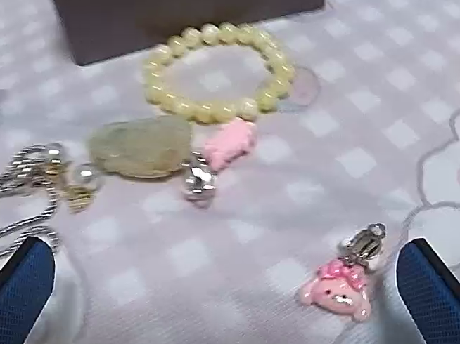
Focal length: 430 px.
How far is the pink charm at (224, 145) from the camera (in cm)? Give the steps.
Real size: about 2.4 cm
Opposite edges: (206, 158), (254, 126)
Size in pixels = sqrt((254 - 206)^2 + (158 - 126)^2) = 58 px
Depth = focal length * real size / size in pixels = 430 * 2.4 / 58 = 17.8 cm
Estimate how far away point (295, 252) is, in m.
0.139
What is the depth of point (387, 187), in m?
0.152
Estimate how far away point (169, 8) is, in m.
0.211
